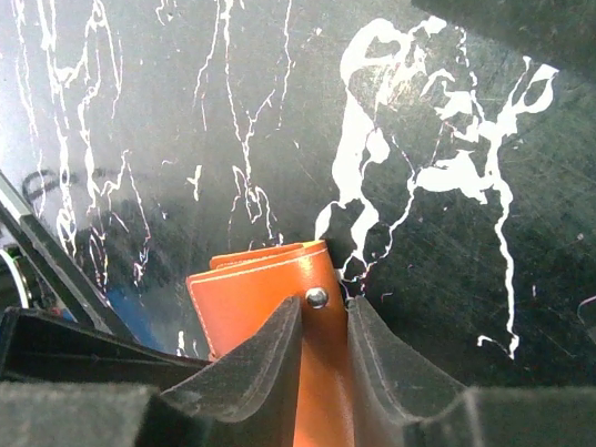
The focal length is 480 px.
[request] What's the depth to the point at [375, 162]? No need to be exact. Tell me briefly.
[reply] Close to 13 centimetres.
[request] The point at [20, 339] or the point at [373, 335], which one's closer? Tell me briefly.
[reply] It's the point at [373, 335].
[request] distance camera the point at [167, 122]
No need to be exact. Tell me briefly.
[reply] I'd estimate 20 centimetres.
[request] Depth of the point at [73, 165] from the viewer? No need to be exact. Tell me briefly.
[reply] The depth is 29 centimetres.
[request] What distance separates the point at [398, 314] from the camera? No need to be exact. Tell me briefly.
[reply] 14 centimetres from the camera.
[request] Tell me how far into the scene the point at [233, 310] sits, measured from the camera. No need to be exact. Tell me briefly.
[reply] Roughly 16 centimetres from the viewpoint.
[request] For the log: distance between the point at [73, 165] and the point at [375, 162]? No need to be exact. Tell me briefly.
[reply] Around 22 centimetres, point to point.
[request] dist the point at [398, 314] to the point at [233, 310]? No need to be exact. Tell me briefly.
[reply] It comes to 6 centimetres.
